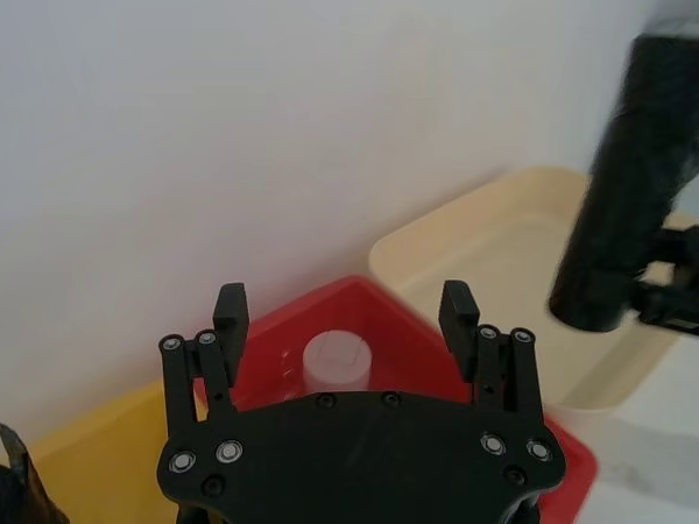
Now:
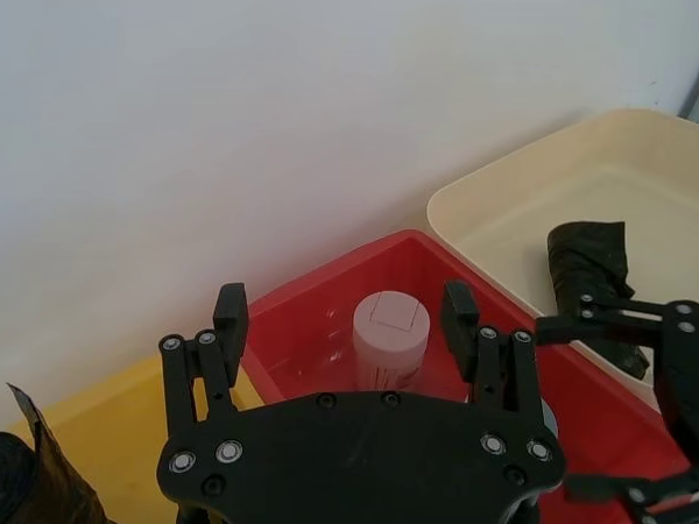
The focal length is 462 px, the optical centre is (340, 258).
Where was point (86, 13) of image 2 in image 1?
[72, 97]
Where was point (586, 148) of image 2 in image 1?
[509, 200]
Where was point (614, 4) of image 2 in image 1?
[523, 82]
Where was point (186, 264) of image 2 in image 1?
[149, 311]
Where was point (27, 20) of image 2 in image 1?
[20, 103]
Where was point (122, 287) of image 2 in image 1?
[88, 332]
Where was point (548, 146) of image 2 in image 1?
[475, 199]
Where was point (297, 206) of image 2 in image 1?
[252, 256]
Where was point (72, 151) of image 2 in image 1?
[50, 211]
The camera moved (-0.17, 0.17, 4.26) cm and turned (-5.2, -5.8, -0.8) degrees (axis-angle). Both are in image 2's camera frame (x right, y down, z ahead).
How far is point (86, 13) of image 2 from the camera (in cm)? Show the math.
In image 1: (72, 97)
Lens distortion: small
Without the rotation = (72, 97) rotated by (5.2, 5.8, 0.8) degrees = (125, 55)
Disparity in y = 55 − 13 = 42 px
Pixels from centre = 55 − 258 = -203 px
Depth = (focal length × move down − pixels from centre × move ahead) / disparity = (462 × 0.17 − (-203) × 4.26) / 42 = (78.54 − (-864.78)) / 42 = 943.32 / 42 = 22.5 cm
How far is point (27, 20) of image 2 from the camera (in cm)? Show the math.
In image 1: (20, 103)
Lens distortion: small
Without the rotation = (20, 103) rotated by (5.2, 5.8, 0.8) degrees = (78, 62)
Disparity in x = 78 − 27 = 51 px
Pixels from centre = 78 − 340 = -262 px
Depth = (focal length × move right − pixels from centre × move ahead) / disparity = (462 × (-0.17) − (-262) × 4.26) / 51 = (-78.54 − (-1116.12)) / 51 = 1037.58 / 51 = 20.3 cm
